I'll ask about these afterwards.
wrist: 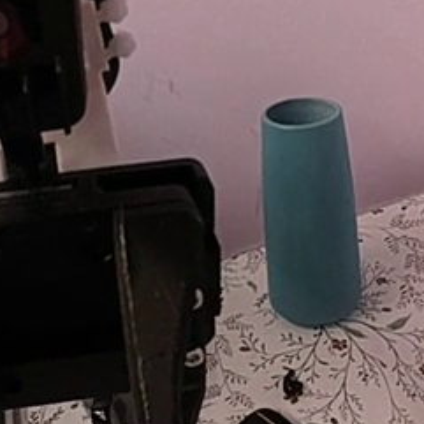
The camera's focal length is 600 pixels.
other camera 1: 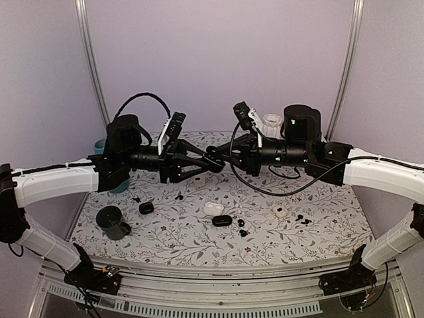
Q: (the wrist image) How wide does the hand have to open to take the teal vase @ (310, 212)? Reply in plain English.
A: The teal vase @ (310, 212) has a width of 88 millimetres.
